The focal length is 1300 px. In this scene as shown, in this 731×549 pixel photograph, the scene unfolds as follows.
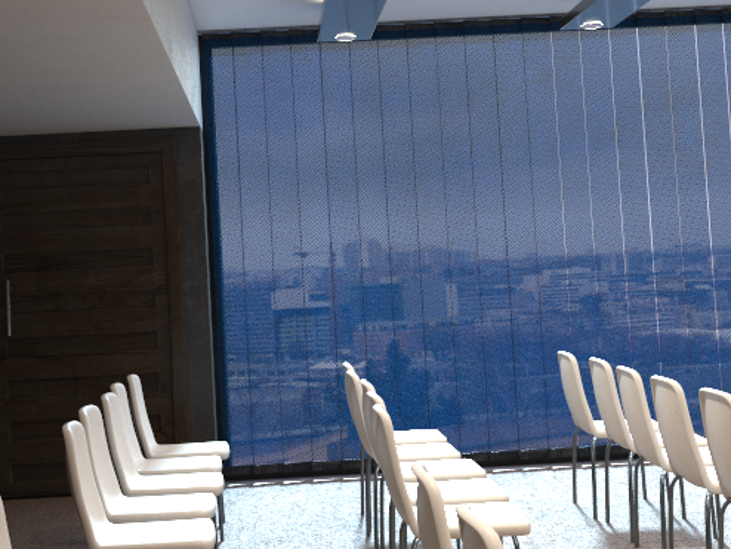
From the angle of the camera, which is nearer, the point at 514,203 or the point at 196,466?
the point at 196,466

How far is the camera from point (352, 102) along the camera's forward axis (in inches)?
357

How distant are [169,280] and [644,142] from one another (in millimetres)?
3530

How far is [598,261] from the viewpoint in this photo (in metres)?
9.20

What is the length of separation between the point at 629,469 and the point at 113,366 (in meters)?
3.70

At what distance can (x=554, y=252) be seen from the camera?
30.2ft

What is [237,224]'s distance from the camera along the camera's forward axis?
9.04 metres

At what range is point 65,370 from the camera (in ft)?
28.7

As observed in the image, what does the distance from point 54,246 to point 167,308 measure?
885 mm

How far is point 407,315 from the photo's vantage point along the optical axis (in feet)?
29.9

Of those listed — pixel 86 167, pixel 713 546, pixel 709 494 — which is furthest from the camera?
pixel 86 167

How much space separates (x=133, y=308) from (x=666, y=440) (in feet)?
13.9

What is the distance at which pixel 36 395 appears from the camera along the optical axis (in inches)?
344

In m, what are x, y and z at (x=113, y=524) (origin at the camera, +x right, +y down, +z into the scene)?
(-0.99, 0.98, 5.11)

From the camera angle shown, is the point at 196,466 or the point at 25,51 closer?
the point at 25,51

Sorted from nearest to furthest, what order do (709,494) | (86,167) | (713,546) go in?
(709,494) → (713,546) → (86,167)

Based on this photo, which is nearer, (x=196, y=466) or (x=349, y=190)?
(x=196, y=466)

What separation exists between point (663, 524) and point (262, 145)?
4.19 m

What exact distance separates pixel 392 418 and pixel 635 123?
2.69 meters

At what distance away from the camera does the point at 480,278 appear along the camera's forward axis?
9.14m

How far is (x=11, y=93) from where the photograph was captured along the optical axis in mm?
6815

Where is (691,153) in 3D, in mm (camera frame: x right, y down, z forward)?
(2295, -863, 9267)

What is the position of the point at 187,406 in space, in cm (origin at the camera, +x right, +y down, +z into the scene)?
(-121, 88, 876)
